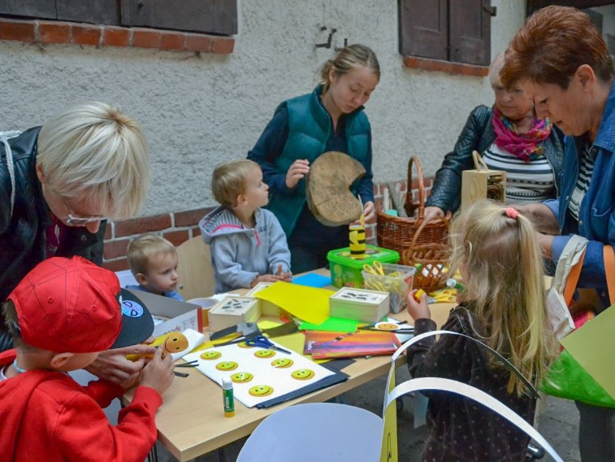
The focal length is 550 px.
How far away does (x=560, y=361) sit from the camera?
1548 mm

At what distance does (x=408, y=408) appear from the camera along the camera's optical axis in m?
3.02

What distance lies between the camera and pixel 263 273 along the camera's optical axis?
104 inches

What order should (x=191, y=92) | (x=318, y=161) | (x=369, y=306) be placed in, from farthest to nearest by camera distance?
(x=191, y=92), (x=318, y=161), (x=369, y=306)

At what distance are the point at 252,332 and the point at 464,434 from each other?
0.73m

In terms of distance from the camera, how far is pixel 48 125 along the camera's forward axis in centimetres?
145

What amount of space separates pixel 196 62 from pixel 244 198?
3.43ft

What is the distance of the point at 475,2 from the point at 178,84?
10.4 feet

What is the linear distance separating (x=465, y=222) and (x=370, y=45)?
2912 mm

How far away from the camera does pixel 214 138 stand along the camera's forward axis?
10.8ft

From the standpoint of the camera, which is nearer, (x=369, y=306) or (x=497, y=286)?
(x=497, y=286)

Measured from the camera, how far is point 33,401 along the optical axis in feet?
3.85

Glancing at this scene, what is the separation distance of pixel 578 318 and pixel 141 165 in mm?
1371

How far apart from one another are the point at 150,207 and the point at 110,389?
1649 millimetres

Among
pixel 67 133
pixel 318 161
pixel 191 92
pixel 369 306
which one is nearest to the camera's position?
pixel 67 133

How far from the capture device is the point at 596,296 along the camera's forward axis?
168cm

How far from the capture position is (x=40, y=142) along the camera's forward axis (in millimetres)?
1442

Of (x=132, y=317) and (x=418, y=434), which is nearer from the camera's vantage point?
(x=132, y=317)

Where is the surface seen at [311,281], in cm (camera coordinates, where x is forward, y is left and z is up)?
(248, -2, -22)

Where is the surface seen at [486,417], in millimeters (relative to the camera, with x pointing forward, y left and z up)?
(1485, -479, -500)

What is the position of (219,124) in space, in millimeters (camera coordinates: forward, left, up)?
(3294, 526, 635)

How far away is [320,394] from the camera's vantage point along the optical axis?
58.0 inches

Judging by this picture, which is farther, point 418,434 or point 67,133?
point 418,434
